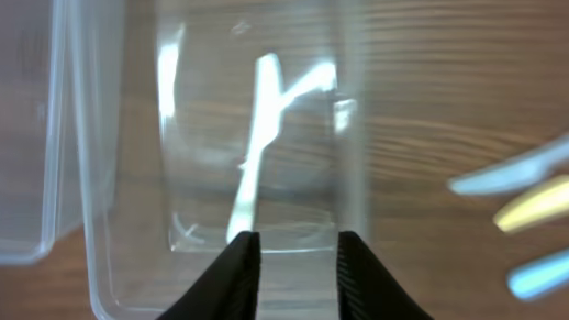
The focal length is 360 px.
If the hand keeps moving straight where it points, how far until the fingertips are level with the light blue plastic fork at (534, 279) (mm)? 155 mm
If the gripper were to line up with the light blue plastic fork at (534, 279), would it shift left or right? Right
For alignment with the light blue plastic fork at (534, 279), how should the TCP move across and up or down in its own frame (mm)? Right by 214 mm and down by 186 mm
